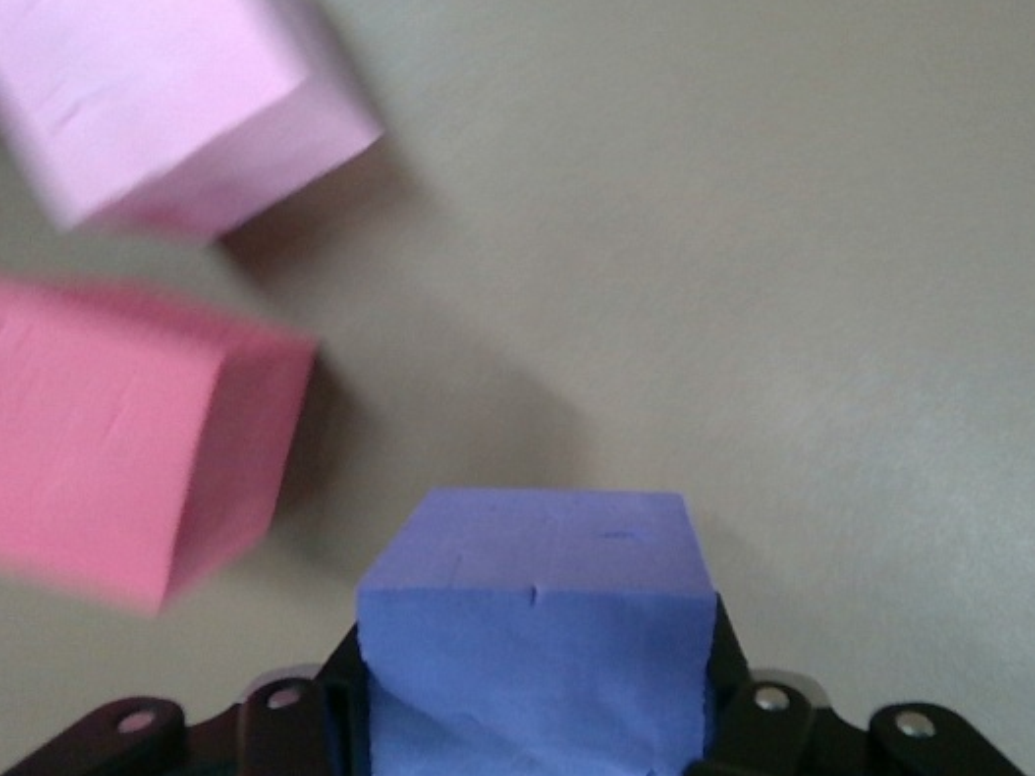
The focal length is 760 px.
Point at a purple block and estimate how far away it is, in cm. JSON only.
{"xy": [535, 623], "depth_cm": 12.1}
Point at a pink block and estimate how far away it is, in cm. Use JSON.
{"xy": [128, 411], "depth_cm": 16.5}
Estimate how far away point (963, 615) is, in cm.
23.3
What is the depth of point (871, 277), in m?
0.22
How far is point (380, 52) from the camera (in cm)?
21.7
